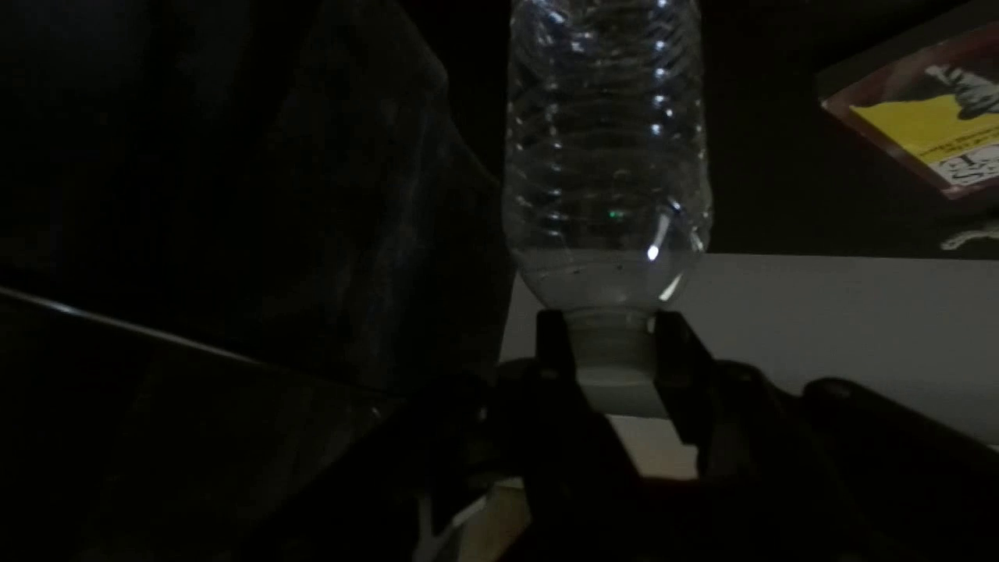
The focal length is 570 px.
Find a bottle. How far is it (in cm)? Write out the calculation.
Pixel: (605, 188)
Edge pixels: (503, 192), (709, 192)
Apparent span = 709 − 503 = 206 px
Real span ≈ 5.9 cm
Depth = focal length × real span / apparent span = 570 × 5.9 / 206 = 16.3 cm
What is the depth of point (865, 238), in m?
0.515
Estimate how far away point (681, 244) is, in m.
0.159
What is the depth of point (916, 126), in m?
0.333
